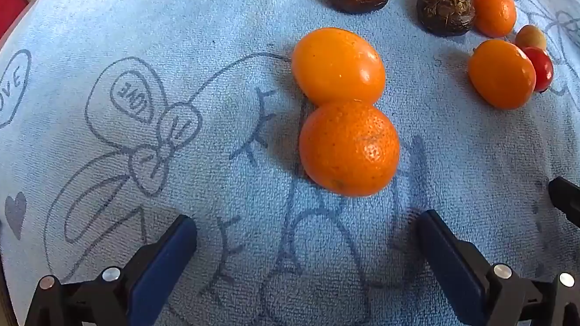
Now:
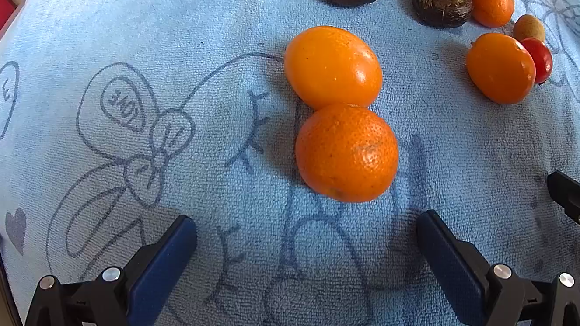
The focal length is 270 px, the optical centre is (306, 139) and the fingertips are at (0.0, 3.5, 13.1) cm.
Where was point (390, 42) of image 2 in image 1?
[395, 47]
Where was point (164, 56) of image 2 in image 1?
[176, 53]
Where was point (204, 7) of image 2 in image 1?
[217, 9]
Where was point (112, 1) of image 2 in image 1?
[127, 0]
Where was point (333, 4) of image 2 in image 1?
[340, 10]
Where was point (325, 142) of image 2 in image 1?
[328, 132]
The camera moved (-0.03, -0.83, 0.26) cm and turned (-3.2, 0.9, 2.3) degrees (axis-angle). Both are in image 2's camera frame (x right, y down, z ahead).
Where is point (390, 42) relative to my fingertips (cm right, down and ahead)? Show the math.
Match in image 1: (395, 47)
Lens distortion: small
Corrected for the turn = (395, 47) rotated by (3.2, -0.9, -2.3) degrees = (388, 27)
Parallax in y = 27 - 42 = -15 px
Pixels from centre = 27 - 139 = -112 px
Depth = (focal length · move down - pixels from centre · move ahead) / parallax = (270 · (-0.83) - (-112) · 0.26) / (-15) = (-224.1 - (-29.12)) / (-15) = -194.98 / (-15) = 13.0 cm
Right of the camera ≈ 4.4 cm
Down from the camera ≈ -5.1 cm
From the fingertips = (right, down, depth) - fingertips = (4.4, -5.1, 13.0) - (0.0, 3.5, 13.1) = (4.4, -8.6, -0.1) cm
Between the fingers? no
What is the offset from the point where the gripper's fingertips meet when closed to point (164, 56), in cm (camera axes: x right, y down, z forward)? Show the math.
Match in image 1: (176, 53)
Lens distortion: significant, but it mostly cancels in the depth
Corrected for the turn = (176, 53) rotated by (3.2, -0.9, -2.3) degrees = (164, 41)
Parallax in y = 41 - 56 = -15 px
Pixels from centre = 41 - 139 = -98 px
Depth = (focal length · move down - pixels from centre · move ahead) / parallax = (270 · (-0.83) - (-98) · 0.26) / (-15) = (-224.1 - (-25.48)) / (-15) = -198.62 / (-15) = 13.2 cm
Right of the camera ≈ -8.0 cm
Down from the camera ≈ -4.7 cm
From the fingertips = (right, down, depth) - fingertips = (-8.0, -4.7, 13.2) - (0.0, 3.5, 13.1) = (-8.0, -8.2, 0.1) cm
Between the fingers? no
